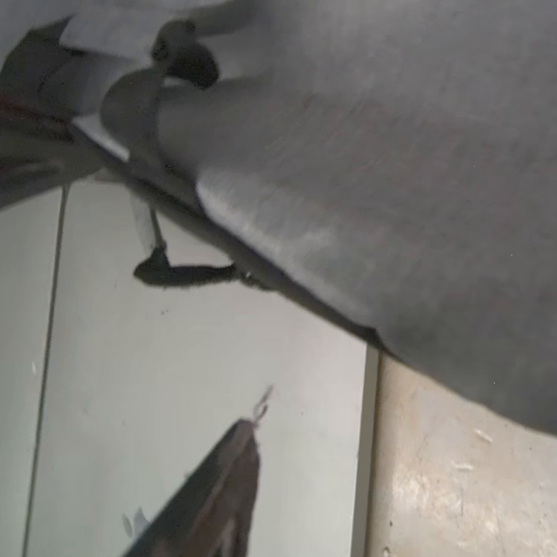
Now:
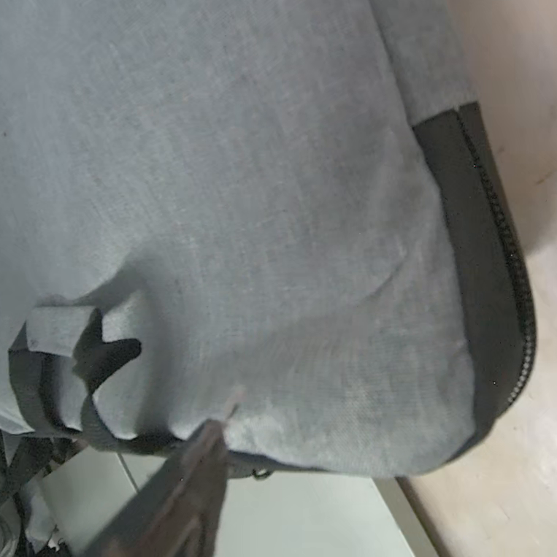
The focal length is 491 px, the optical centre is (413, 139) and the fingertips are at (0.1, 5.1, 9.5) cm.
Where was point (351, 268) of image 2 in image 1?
out of view
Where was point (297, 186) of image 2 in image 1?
out of view
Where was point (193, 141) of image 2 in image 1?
[462, 4]
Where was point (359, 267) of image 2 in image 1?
out of view
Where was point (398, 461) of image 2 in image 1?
[513, 397]
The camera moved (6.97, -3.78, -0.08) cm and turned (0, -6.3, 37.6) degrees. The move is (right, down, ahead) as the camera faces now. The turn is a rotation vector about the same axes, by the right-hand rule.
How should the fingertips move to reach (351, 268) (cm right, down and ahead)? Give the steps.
Same point in image 1: out of view, so can't triangulate
Depth by eye ≈ 11.7 cm
Right of the camera ≈ -1.5 cm
Down from the camera ≈ 2.9 cm
From the fingertips = (right, down, depth) - fingertips = (-1.5, 2.9, 11.7) - (0.1, 5.1, 9.5) = (-1.6, -2.2, 2.2) cm
Between the fingers? no
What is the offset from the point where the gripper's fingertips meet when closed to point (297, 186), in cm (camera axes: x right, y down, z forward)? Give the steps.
Same point in image 1: out of view, so can't triangulate
Depth by eye ≈ 11.9 cm
Right of the camera = (x - centre x) × depth / focal length = (297 - 413) × 11.9 / 491 = -2.8 cm
Down from the camera = (y - centre y) × depth / focal length = (186 - 139) × 11.9 / 491 = 1.1 cm
From the fingertips = (right, down, depth) - fingertips = (-2.8, 1.1, 11.9) - (0.1, 5.1, 9.5) = (-2.9, -4.0, 2.4) cm
Between the fingers? no
